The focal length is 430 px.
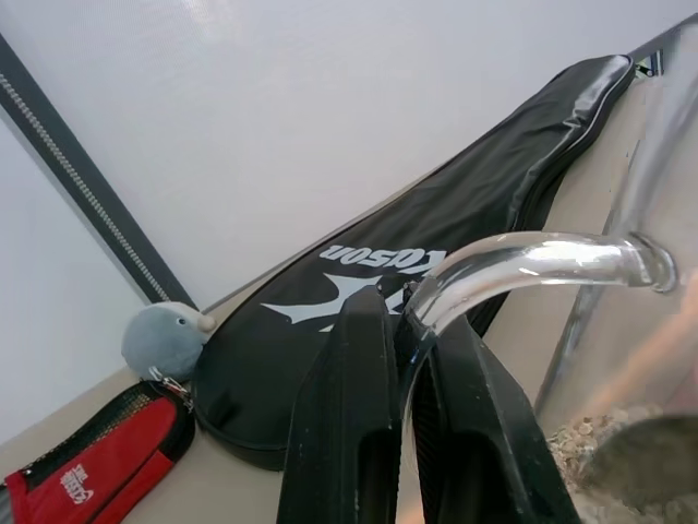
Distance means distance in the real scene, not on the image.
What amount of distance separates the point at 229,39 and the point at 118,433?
520mm

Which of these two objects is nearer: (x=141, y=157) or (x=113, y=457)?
(x=113, y=457)

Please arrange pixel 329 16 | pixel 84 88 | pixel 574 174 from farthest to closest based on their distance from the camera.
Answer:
pixel 329 16
pixel 84 88
pixel 574 174

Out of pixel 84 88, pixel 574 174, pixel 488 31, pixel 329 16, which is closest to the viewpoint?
pixel 574 174

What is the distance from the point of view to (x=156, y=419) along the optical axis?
0.311 meters

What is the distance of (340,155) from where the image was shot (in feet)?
2.314

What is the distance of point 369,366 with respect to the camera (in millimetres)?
64

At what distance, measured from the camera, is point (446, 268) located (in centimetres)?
7.5

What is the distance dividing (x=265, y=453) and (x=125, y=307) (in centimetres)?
47.5

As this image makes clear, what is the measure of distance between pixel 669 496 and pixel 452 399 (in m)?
0.126

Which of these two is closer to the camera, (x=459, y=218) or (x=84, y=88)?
(x=459, y=218)

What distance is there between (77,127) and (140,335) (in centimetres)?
35.2

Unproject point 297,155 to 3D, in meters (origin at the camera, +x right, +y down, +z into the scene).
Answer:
(-0.082, -0.171, 0.676)

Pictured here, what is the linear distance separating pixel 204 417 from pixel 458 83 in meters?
0.712

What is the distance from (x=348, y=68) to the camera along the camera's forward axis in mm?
677

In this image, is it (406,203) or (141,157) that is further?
(141,157)

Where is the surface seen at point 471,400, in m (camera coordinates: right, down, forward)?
(0.017, 0.020, 0.062)

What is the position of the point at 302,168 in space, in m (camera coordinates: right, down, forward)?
(-0.075, -0.152, 0.683)

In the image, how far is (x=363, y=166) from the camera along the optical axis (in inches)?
28.57

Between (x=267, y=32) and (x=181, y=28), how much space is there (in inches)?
4.61

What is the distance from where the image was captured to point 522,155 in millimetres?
395

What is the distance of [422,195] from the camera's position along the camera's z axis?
44.3cm

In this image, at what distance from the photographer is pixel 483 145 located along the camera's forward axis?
486 mm
